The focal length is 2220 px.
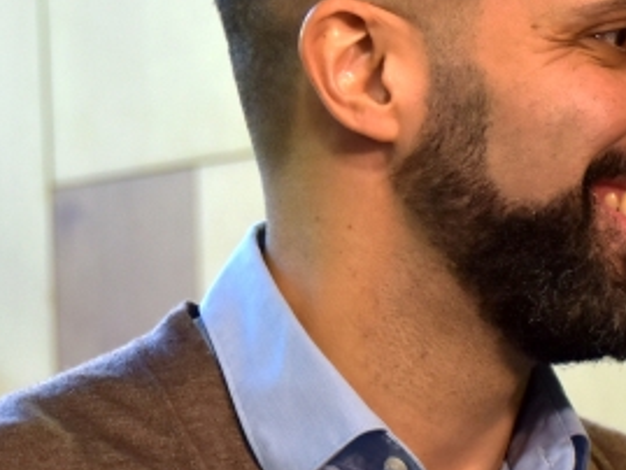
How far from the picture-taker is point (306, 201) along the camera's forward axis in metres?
1.82

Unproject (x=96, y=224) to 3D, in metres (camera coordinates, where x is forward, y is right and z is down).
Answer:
(4.23, -0.41, -0.02)

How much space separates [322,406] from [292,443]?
37mm

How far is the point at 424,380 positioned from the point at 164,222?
2362mm

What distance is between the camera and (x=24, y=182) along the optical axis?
4.37 meters

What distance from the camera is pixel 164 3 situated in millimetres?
4091

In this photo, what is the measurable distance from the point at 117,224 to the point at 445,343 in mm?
2467

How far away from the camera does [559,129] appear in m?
1.70

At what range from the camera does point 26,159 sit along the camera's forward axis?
436 centimetres

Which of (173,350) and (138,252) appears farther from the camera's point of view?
(138,252)

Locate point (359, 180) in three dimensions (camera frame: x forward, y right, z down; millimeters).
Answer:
(1792, 38, -44)

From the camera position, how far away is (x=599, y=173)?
5.62 ft

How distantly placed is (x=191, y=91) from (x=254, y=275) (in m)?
2.26

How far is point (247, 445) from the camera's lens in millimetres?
1698

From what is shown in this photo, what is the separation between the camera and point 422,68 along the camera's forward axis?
1.77 m

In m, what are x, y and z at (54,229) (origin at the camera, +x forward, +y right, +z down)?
(4.31, -0.49, -0.01)

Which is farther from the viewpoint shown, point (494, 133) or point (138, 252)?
point (138, 252)

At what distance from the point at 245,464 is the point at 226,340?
5.3 inches

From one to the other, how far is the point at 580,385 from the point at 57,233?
135cm

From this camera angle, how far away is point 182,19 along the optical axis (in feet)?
13.3
